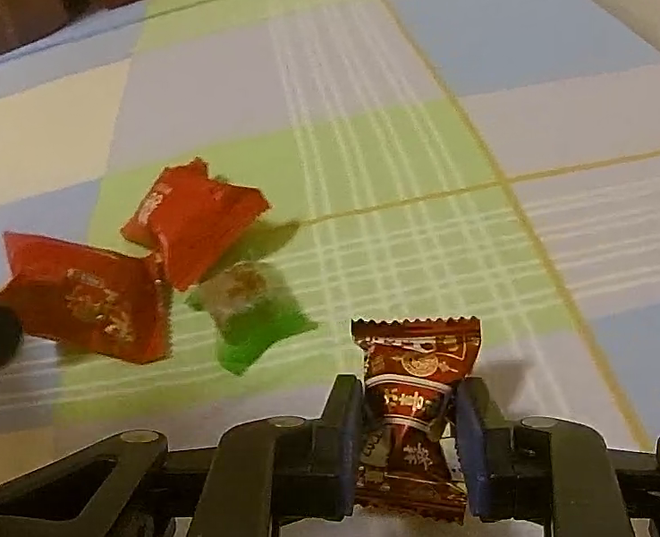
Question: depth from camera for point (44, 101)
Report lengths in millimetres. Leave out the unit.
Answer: 409

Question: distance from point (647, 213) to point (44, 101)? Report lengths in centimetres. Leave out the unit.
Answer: 37.0

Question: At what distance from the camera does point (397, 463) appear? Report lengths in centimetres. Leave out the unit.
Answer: 13.7

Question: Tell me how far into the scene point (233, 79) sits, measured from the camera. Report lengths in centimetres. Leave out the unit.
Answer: 36.7

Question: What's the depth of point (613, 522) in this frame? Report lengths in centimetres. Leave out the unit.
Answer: 6.6

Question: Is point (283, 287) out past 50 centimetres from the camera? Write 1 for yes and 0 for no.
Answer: 0

